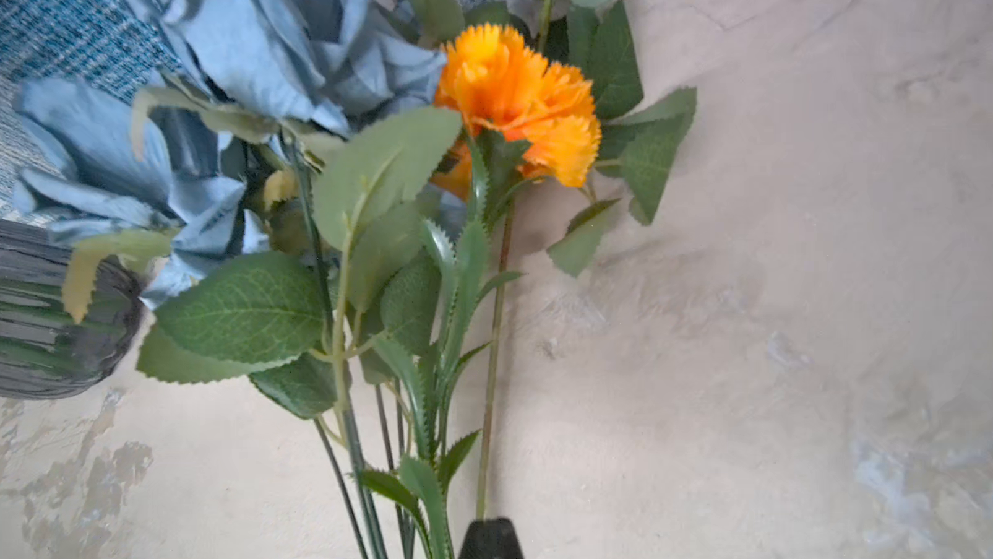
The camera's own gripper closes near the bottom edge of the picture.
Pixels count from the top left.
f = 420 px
fingertip-to-orange bloom @ 519,95 distance ... 5.3 inches
